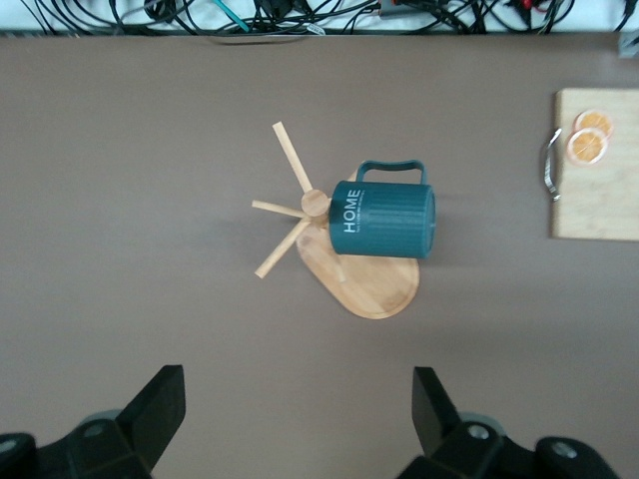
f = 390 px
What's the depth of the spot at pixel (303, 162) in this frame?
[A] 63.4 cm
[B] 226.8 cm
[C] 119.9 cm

A

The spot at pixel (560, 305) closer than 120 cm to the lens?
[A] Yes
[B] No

A

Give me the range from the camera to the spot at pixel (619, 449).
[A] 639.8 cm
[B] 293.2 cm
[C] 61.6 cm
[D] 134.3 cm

C

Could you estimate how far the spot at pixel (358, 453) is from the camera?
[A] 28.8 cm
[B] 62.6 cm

B

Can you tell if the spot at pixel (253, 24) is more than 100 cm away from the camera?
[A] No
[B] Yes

A

